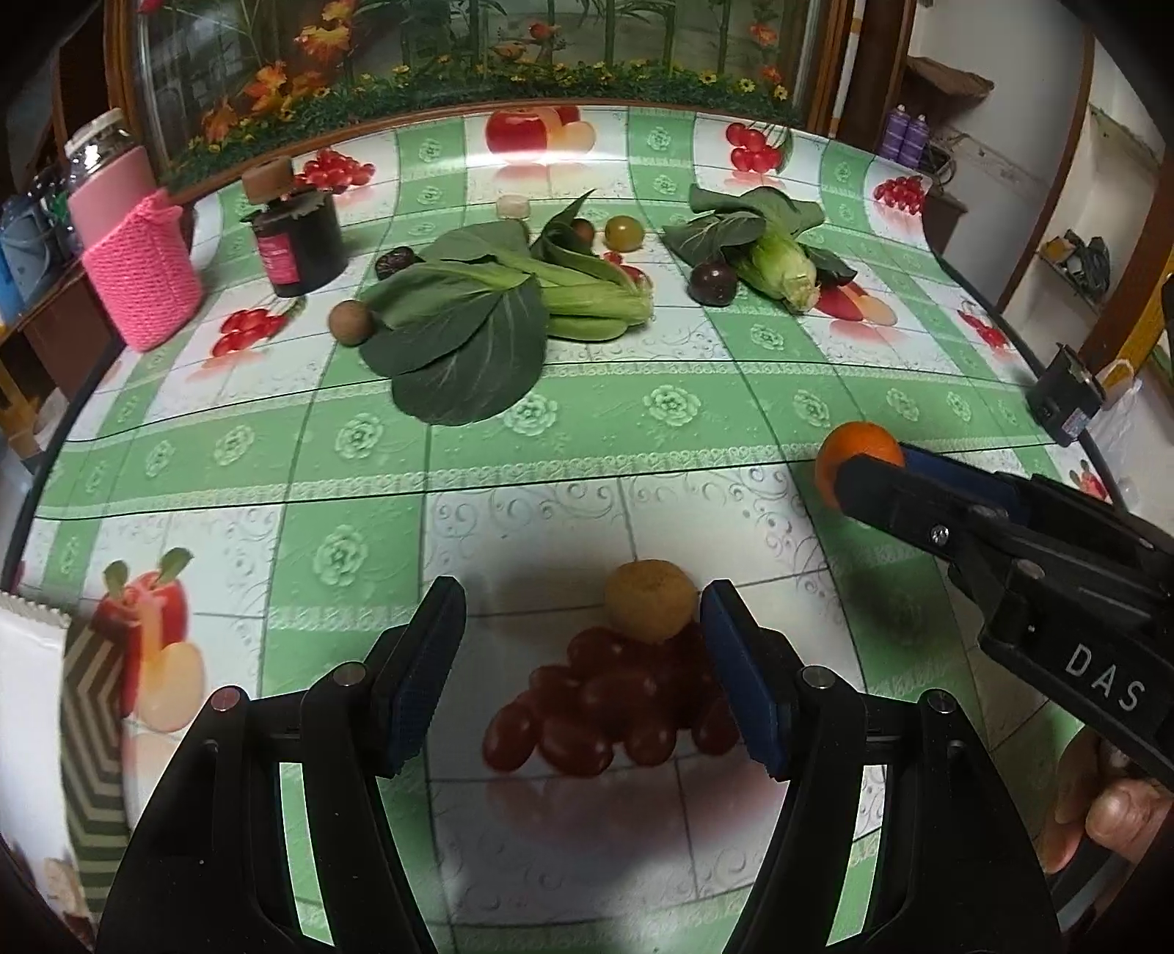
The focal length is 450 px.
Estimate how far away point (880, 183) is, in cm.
32.0
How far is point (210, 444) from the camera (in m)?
0.159
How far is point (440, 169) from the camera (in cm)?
30.0
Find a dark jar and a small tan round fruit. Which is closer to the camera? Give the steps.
Dark jar: at (297, 239), depth ~ 20.1 cm
Small tan round fruit: at (649, 600), depth ~ 11.4 cm
Depths: 11.4 < 20.1
Answer: small tan round fruit
